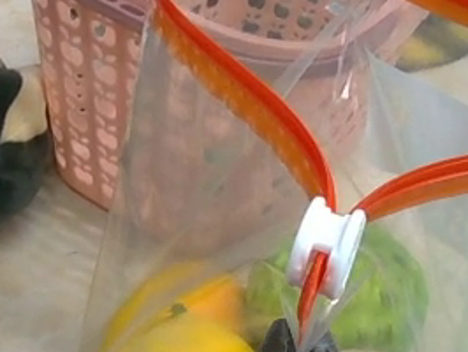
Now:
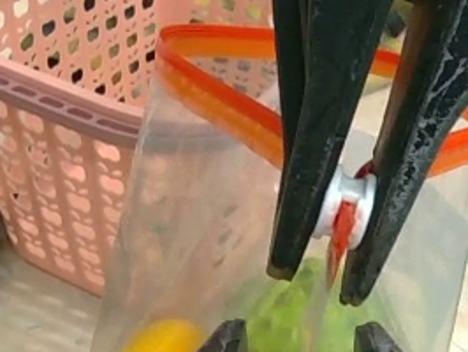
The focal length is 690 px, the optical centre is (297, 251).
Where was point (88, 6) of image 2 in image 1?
out of view
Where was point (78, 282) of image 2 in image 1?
[122, 213]
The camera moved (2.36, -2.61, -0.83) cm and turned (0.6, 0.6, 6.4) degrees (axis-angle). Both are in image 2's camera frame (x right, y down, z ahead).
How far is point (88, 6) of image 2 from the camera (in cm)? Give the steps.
In image 1: out of view, so can't triangulate
Estimated depth ≈ 47.5 cm
